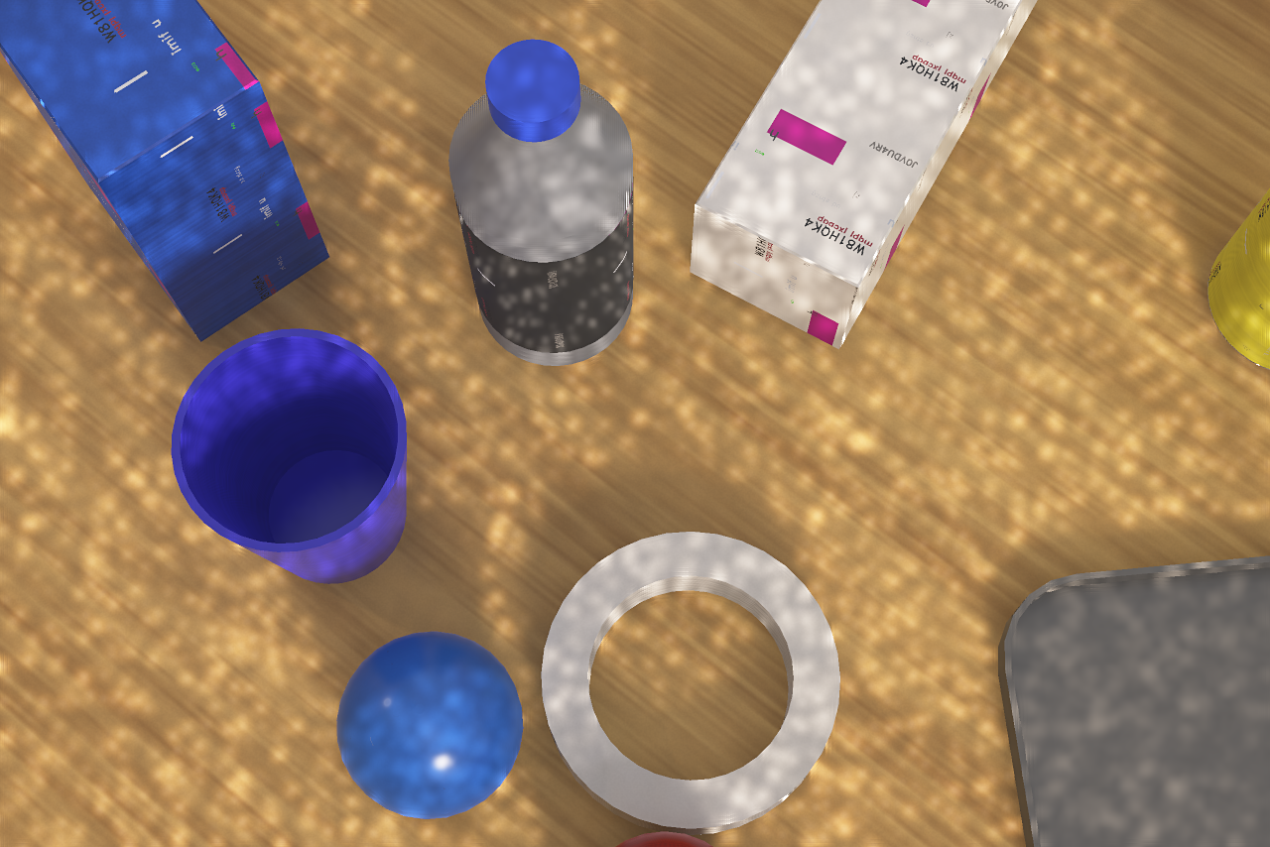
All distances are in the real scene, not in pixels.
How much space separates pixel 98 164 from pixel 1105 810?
1.400ft

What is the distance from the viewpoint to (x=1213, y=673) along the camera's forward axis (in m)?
0.67

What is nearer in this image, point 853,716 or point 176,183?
point 176,183

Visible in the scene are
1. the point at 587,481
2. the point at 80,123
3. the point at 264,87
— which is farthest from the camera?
the point at 264,87

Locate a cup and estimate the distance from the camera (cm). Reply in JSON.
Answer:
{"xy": [297, 453], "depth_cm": 69.3}

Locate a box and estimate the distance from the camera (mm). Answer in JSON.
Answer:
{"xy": [170, 145], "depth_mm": 590}

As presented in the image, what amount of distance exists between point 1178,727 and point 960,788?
0.09 meters

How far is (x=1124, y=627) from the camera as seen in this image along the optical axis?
0.68m

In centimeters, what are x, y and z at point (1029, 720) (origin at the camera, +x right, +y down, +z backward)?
(14.9, 11.2, -66.8)

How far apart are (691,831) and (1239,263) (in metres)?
0.30

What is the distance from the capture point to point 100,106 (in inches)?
23.20

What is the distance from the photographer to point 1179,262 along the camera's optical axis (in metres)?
0.73

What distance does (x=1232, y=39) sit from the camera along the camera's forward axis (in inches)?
30.09

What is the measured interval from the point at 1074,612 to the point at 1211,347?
5.06 inches

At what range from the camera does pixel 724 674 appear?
67.6 centimetres

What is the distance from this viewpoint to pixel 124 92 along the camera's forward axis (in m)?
0.59

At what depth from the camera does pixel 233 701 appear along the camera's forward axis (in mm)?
673

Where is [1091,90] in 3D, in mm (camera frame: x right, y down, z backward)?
(196, -143, -756)

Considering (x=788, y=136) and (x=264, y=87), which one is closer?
(x=788, y=136)
